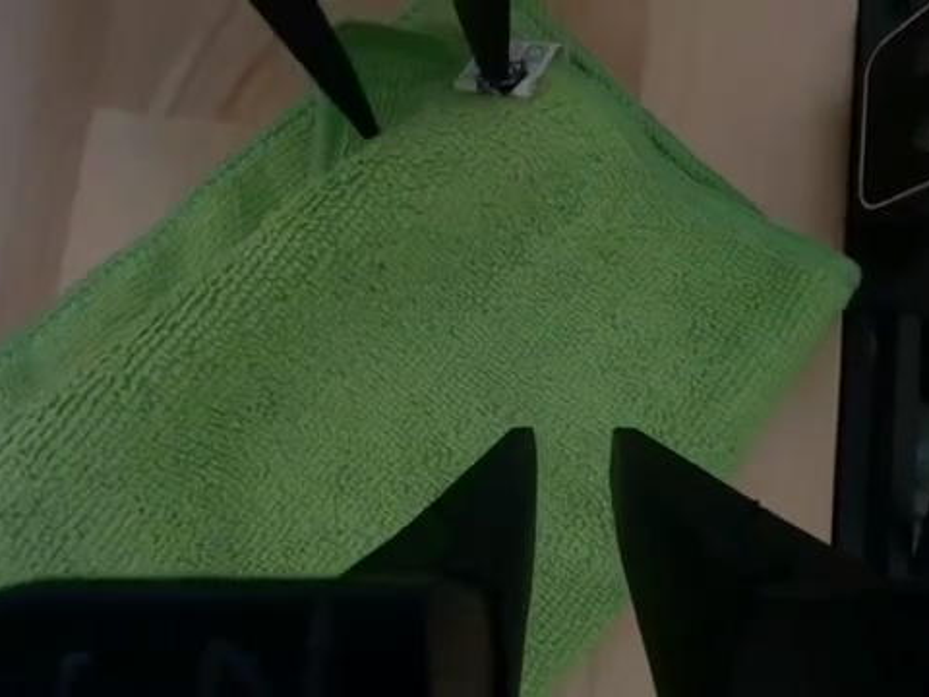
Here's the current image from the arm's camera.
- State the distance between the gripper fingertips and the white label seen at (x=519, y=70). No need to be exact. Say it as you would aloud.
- eleven centimetres
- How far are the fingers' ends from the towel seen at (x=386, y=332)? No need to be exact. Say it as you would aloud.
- eight centimetres
